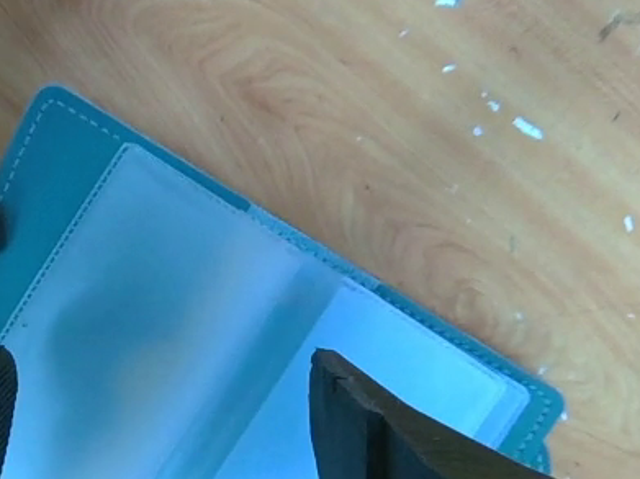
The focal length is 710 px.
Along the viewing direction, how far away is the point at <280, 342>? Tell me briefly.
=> Along the camera's viewing axis, the point at <280, 342> is 182 mm out.
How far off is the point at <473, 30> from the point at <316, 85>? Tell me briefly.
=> The distance of the point at <316, 85> from the point at <473, 30> is about 43 mm.
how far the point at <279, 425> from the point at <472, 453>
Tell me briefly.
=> The straight-line distance between the point at <279, 425> and the point at <472, 453> is 97 mm.
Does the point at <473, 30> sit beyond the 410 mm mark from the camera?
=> No
